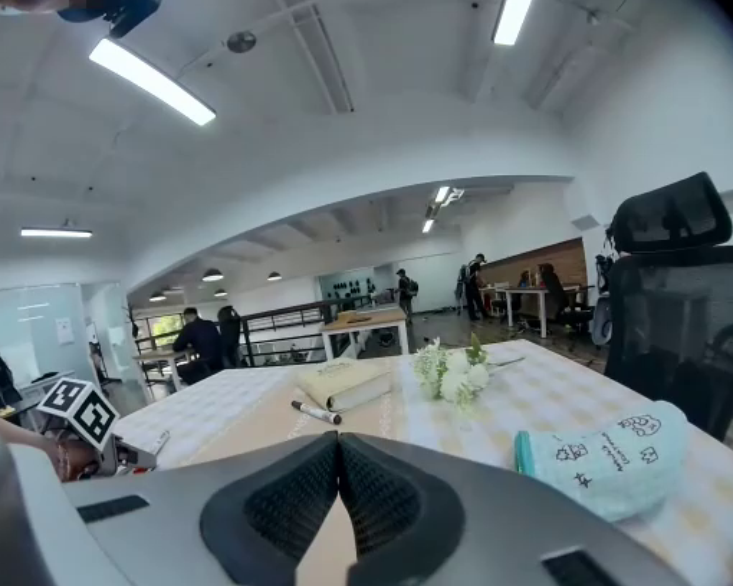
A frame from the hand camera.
### The point at (236, 316) or the point at (423, 415), which one's closer?
the point at (423, 415)

### The point at (329, 249) or the point at (220, 178), which one's closer?
the point at (220, 178)

### The point at (270, 295) or the point at (234, 163), which one's closer?
the point at (234, 163)

### What depth does the camera see the point at (286, 183) at?
around 2.81 m

### So how far is the point at (220, 178) from the point at (234, 163)?
around 0.34 m

